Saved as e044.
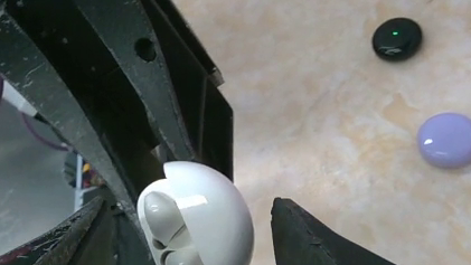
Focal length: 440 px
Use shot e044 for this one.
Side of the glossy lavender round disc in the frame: right.
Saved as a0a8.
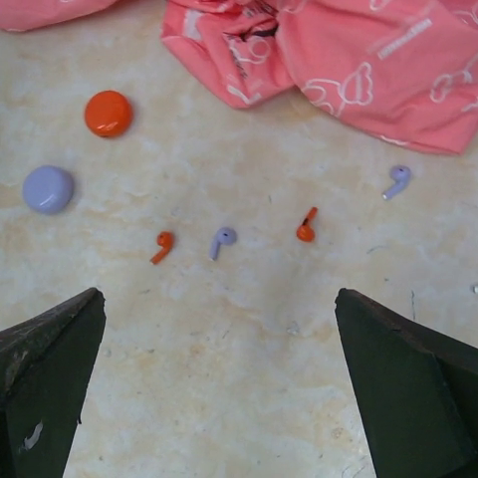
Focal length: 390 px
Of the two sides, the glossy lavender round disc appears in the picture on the left.
